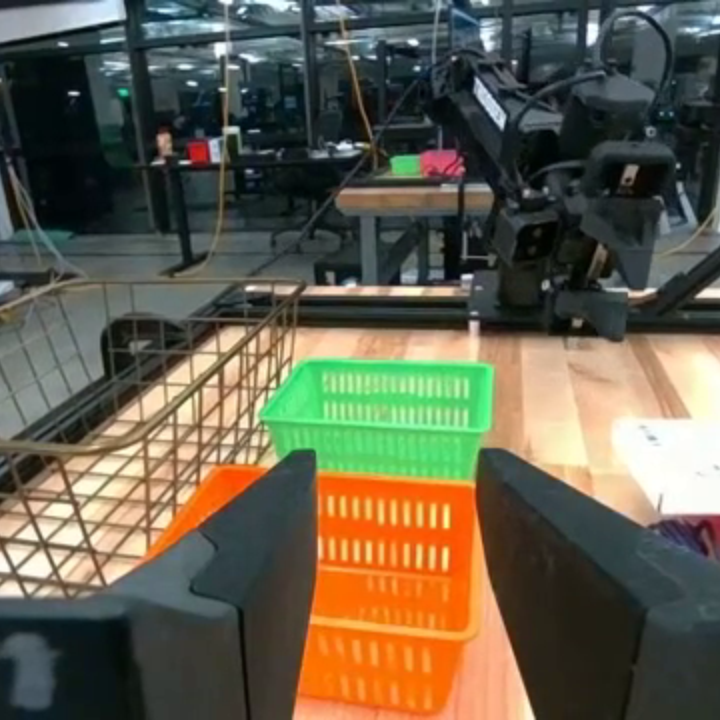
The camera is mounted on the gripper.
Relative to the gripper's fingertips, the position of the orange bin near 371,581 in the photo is lower.
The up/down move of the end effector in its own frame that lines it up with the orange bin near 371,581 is 18 cm down.
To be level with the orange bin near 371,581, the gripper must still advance 20 cm.
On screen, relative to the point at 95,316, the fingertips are lower.
